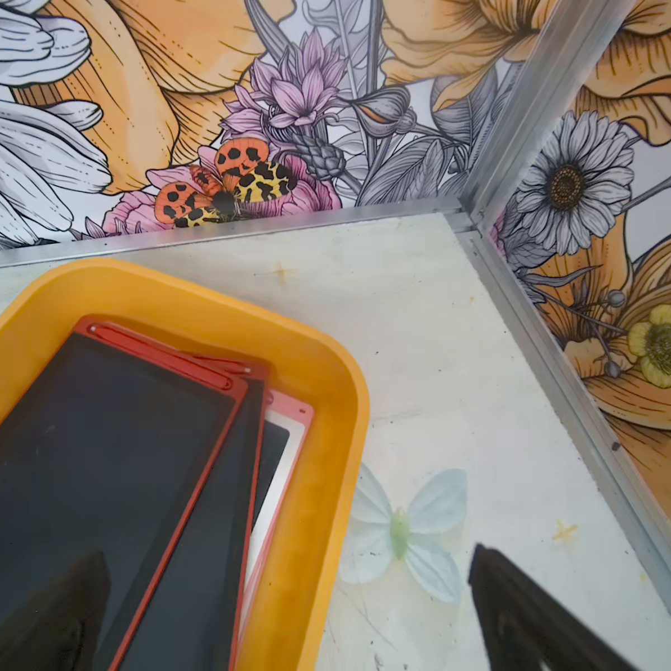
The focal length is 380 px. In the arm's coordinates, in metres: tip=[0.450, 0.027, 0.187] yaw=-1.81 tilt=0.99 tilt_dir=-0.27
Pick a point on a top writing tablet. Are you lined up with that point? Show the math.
Top writing tablet: pixel (65, 464)
Spot straight below the gripper: (279, 578)
Gap right in the image ≈ -0.148 m
Gap up in the image ≈ 0.062 m
Image right, in the arm's axes = (cos(yaw), sin(yaw)) = (cos(-1.81), sin(-1.81)) = (-0.237, -0.972)
Image up, in the arm's axes = (-sin(yaw), cos(yaw)) = (0.972, -0.237)
Move = gap right × image right + gap up × image up = -0.148 × (-0.237, -0.972) + 0.062 × (0.972, -0.237) = (0.095, 0.129) m
Goal = tip + move = (0.450, 0.027) + (0.095, 0.129) = (0.545, 0.156) m
Length of the move = √(0.095² + 0.129²) = 0.160 m
Lined up (within 0.02 m)? 0.160 ≥ 0.02, so no
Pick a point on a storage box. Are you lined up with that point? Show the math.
Storage box: pixel (321, 494)
Spot straight below the gripper: (279, 578)
Gap right in the image ≈ 0.025 m
Gap up in the image ≈ 0.043 m
Image right, in the arm's axes = (cos(yaw), sin(yaw)) = (cos(-1.81), sin(-1.81)) = (-0.237, -0.972)
Image up, in the arm's axes = (-sin(yaw), cos(yaw)) = (0.972, -0.237)
Move = gap right × image right + gap up × image up = 0.025 × (-0.237, -0.972) + 0.043 × (0.972, -0.237) = (0.036, -0.034) m
Goal = tip + move = (0.450, 0.027) + (0.036, -0.034) = (0.486, -0.007) m
Length of the move = √(0.036² + (-0.034)²) = 0.050 m
Lined up (within 0.02 m)? 0.050 ≥ 0.02, so no
